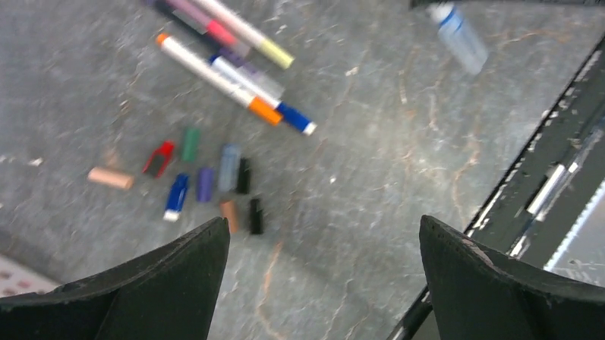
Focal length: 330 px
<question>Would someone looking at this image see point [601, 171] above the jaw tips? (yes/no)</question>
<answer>Yes.</answer>
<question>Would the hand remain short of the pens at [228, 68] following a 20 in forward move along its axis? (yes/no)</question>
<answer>no</answer>
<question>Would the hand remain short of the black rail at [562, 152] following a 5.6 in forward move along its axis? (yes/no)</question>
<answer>yes</answer>
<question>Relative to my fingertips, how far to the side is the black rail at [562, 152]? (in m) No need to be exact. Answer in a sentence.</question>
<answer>The TCP must translate sideways to align with the black rail at [562, 152], by 0.28 m right.</answer>
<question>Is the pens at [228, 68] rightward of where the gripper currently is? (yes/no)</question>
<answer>no</answer>
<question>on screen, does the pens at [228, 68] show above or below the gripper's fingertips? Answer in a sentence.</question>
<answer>The pens at [228, 68] appears above the gripper's fingertips in the image.</answer>
